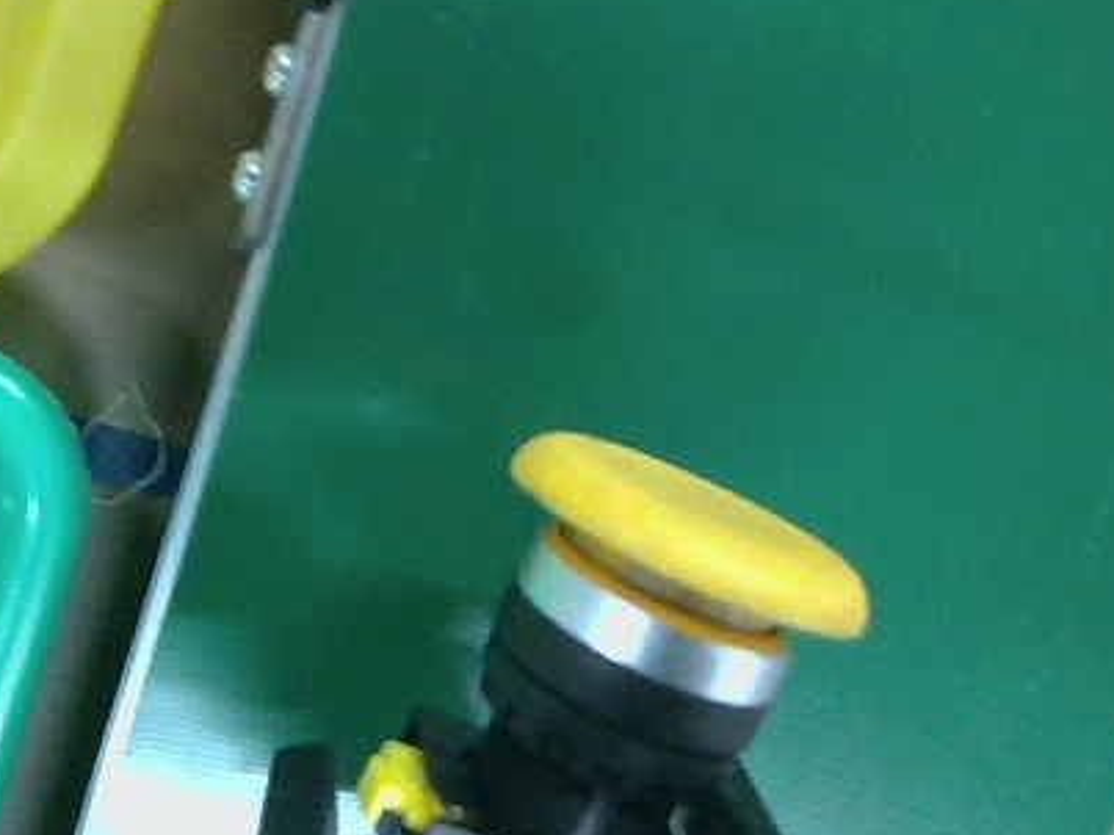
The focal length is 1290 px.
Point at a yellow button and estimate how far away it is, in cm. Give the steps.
Position in the image: (650, 512)
Edges: (516, 453), (864, 628)
Size in the image = √((864 - 516)² + (628 - 453)²) = 390 px
Actual size ≈ 4.0 cm
Distance = focal length · actual size / size in the image = 1290 · 4.0 / 390 = 13.2 cm
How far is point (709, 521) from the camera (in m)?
0.132
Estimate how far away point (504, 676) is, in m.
0.138
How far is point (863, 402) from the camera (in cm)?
18.2
